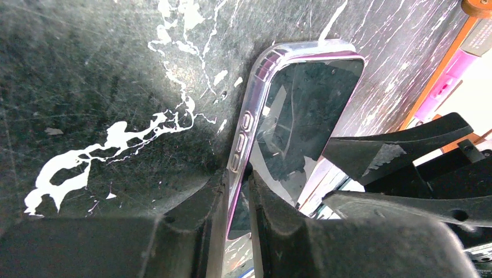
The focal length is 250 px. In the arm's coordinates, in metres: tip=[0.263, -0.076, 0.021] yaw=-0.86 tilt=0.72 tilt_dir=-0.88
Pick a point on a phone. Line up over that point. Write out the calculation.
Phone: pixel (304, 76)
Spot straight below the gripper: (237, 171)
Offset right in the picture ≈ 0.036 m
Offset up in the picture ≈ 0.055 m
Picture right, in the arm's axes = (cos(yaw), sin(yaw)) = (cos(-0.86), sin(-0.86)) = (0.652, -0.758)
Picture up, in the arm's axes = (-sin(yaw), cos(yaw)) = (0.758, 0.652)
Move = offset right × picture right + offset up × picture up = 0.036 × (0.652, -0.758) + 0.055 × (0.758, 0.652) = (0.065, 0.009) m
New position = tip + move = (0.263, -0.076) + (0.065, 0.009) = (0.328, -0.067) m
Length of the move = √(0.065² + 0.009²) = 0.066 m
Lined up before the move (within 0.02 m)? 0.066 ≥ 0.02, so no
